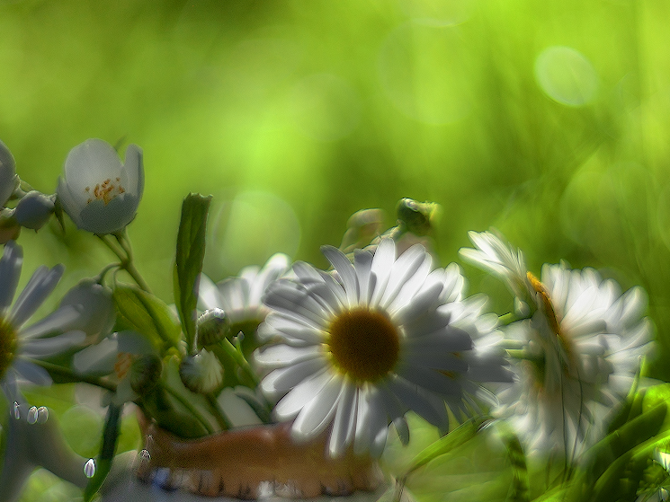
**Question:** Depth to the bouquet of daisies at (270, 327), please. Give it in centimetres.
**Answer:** ~22.7 cm.

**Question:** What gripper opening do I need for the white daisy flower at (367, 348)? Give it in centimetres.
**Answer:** ~4.6 cm.

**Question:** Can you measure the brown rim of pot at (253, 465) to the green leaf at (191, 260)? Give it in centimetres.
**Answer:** ~4.5 cm.

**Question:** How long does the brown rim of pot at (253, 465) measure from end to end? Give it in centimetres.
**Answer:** ~5.0 cm.

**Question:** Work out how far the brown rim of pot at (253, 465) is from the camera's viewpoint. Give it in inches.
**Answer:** ~9.4 in.

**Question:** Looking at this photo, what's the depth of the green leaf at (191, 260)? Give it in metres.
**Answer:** ~0.245 m.

